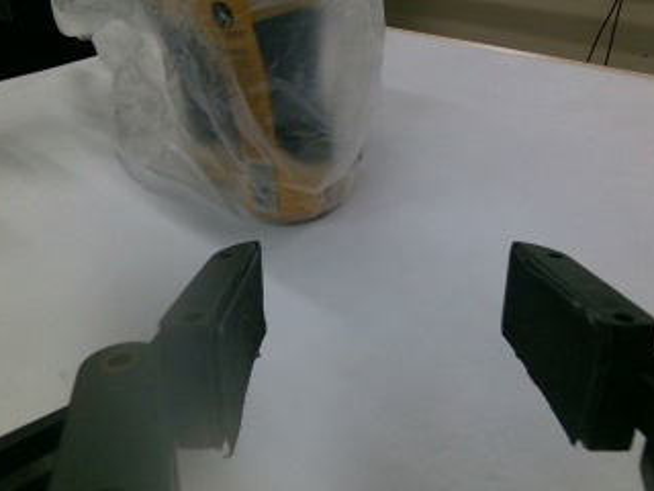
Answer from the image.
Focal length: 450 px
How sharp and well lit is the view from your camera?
It's somewhat soft and grainy, with dim, uneven lighting.
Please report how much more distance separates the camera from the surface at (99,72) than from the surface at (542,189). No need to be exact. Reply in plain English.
By about 25 cm.
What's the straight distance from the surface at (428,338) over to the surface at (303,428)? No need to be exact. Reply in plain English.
About 6 cm apart.
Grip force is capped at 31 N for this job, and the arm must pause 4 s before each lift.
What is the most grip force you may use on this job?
31 N
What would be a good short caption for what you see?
Open gripper facing a plastic-wrapped yellow and dark item
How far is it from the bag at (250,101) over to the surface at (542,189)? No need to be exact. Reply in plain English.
18 cm
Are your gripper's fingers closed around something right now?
No, they're open with nothing between them.
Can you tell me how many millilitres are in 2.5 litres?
2,500 millilitres
